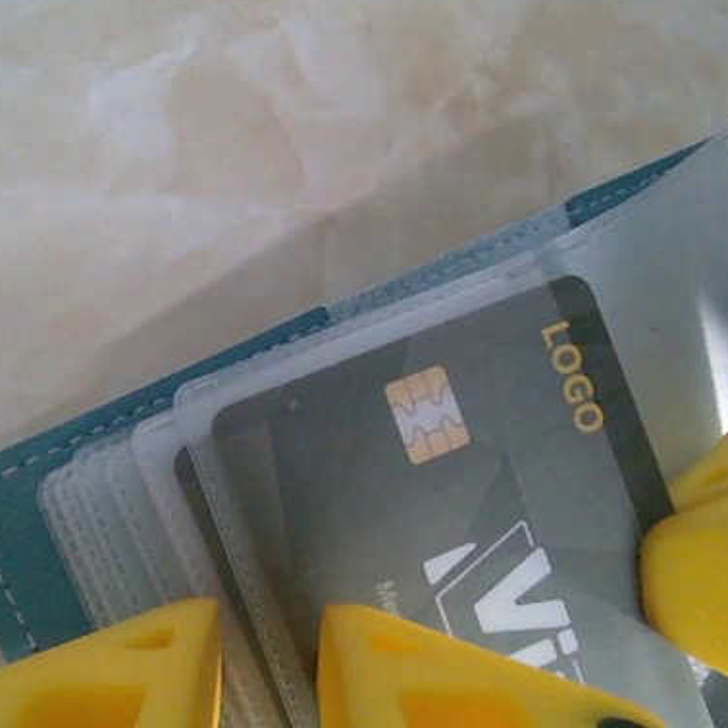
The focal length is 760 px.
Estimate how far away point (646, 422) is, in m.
0.11
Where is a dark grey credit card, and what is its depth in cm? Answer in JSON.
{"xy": [457, 478], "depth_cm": 9.8}
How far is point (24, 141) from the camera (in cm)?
10.4
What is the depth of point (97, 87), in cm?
11.0
